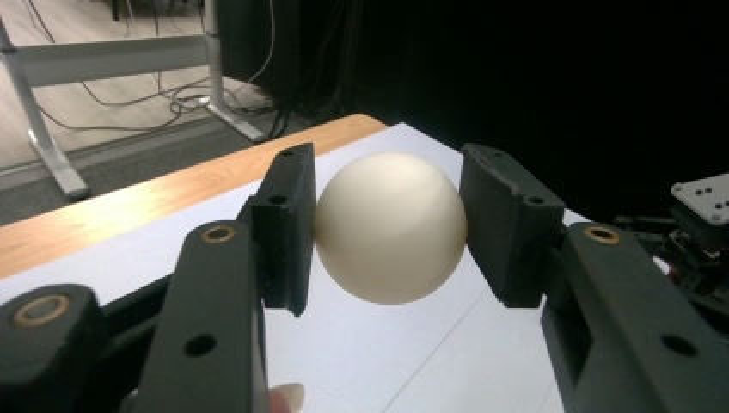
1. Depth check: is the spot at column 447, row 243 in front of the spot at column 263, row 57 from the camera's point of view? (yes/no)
Yes.
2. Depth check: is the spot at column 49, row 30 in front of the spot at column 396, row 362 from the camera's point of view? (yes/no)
No.
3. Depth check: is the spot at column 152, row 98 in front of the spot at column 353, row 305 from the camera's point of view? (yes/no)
No.
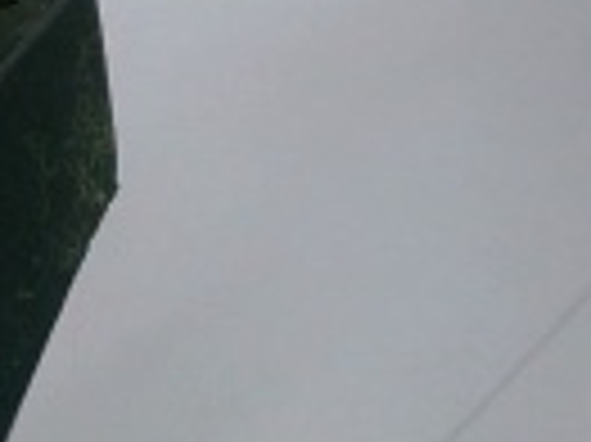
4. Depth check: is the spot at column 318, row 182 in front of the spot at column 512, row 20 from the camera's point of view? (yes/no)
Yes.
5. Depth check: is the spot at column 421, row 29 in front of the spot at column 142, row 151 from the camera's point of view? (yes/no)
No.
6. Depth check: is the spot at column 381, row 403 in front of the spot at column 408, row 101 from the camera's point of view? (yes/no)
Yes.
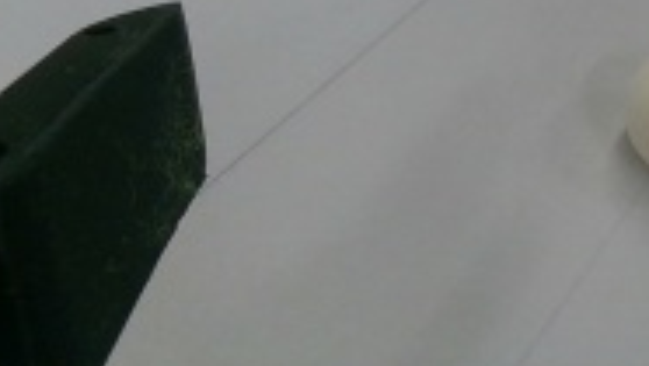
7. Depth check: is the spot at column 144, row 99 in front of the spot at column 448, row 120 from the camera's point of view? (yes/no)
Yes.
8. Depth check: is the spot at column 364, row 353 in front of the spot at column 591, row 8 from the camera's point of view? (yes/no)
Yes.
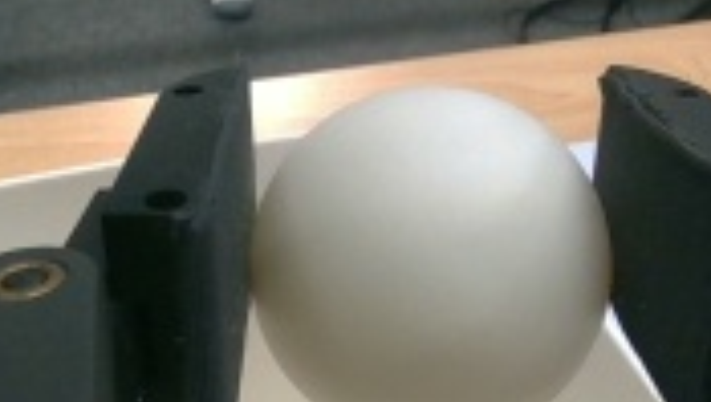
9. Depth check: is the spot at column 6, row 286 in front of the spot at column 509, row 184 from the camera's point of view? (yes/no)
Yes.
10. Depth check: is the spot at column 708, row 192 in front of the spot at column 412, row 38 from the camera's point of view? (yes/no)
Yes.
